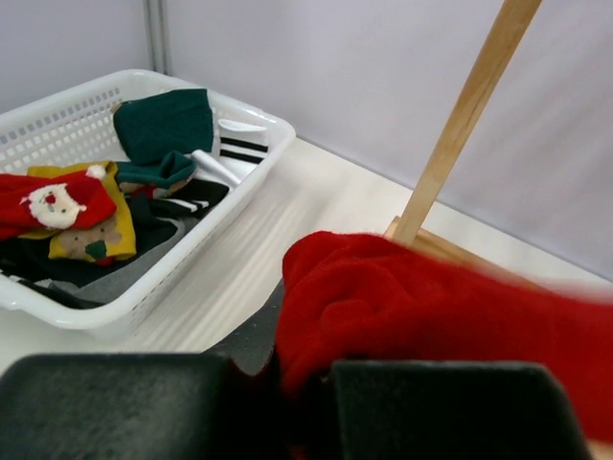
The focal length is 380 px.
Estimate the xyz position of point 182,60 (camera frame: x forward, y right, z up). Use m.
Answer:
(0.738, -0.246, 0.341)

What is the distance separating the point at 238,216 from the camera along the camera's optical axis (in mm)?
494

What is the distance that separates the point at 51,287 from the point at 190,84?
30.8cm

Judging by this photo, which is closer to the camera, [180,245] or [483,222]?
[180,245]

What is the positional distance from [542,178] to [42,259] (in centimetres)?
62.4

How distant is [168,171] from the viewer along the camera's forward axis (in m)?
0.422

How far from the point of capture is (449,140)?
0.245 meters

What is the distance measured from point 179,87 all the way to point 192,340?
0.334 metres

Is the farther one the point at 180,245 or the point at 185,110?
the point at 185,110

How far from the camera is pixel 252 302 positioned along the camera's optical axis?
15.81 inches

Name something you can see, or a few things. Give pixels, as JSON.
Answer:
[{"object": "bunched red sock", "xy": [412, 307]}]

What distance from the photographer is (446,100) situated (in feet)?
1.773

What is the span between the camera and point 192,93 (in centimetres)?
47.7

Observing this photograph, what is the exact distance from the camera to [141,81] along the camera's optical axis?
0.507 metres

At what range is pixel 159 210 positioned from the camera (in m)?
0.378

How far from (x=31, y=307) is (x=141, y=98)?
1.187 feet

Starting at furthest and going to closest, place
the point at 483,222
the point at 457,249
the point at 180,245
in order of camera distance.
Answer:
1. the point at 483,222
2. the point at 457,249
3. the point at 180,245

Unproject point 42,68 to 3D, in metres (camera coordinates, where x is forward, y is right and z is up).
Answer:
(0.574, -0.408, 0.255)
